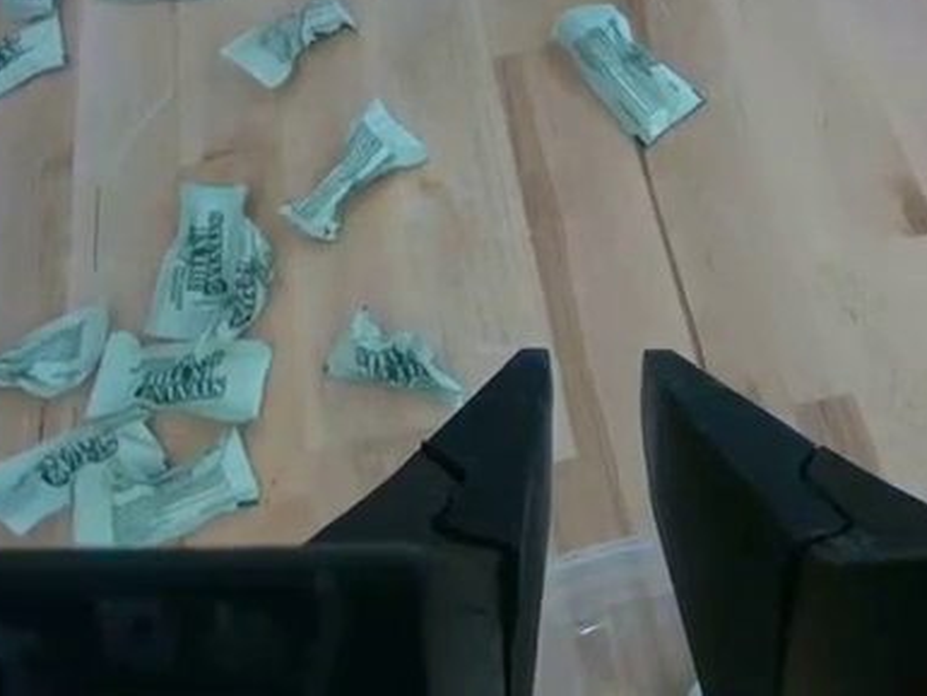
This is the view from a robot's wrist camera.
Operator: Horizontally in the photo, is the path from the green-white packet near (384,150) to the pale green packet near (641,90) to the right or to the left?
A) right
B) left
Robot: A
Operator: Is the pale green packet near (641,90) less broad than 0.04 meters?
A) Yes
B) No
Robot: A
